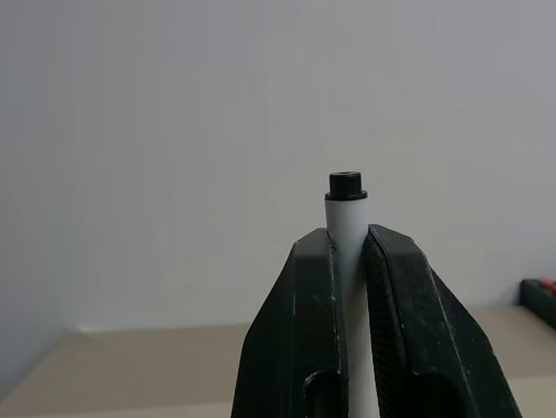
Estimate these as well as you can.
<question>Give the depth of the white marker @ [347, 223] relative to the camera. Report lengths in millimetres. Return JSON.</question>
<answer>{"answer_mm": 91}</answer>
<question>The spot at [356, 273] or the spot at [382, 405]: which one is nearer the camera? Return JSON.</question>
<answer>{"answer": "spot at [382, 405]"}</answer>
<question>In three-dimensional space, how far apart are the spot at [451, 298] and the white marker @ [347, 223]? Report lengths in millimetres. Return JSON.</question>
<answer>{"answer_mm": 28}</answer>
